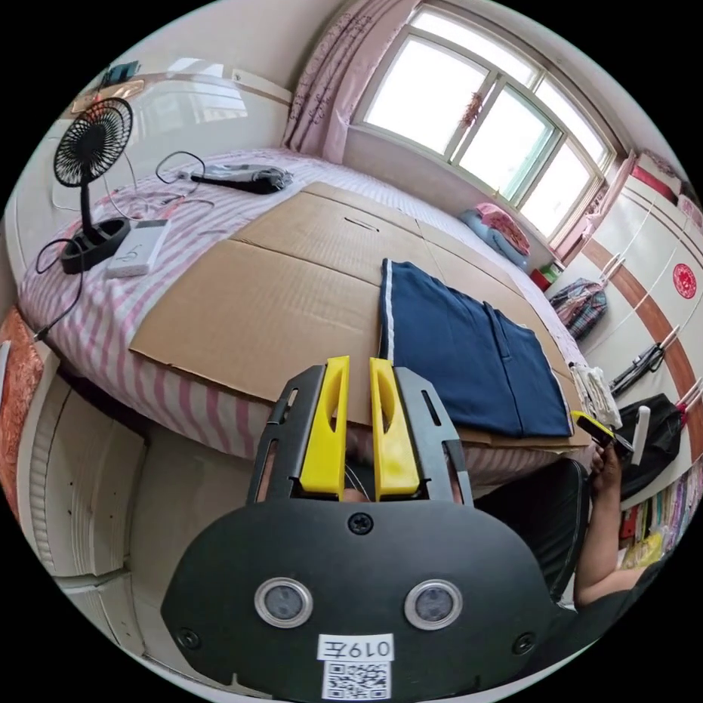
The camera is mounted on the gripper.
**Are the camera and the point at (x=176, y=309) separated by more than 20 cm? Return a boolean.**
true

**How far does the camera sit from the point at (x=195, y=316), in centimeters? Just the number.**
32.7

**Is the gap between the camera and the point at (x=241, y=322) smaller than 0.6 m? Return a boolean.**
true

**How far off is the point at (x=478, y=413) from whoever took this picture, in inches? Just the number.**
16.0

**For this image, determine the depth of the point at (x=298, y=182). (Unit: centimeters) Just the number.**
111.8

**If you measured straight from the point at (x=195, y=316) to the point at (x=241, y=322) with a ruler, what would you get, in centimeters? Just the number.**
9.1

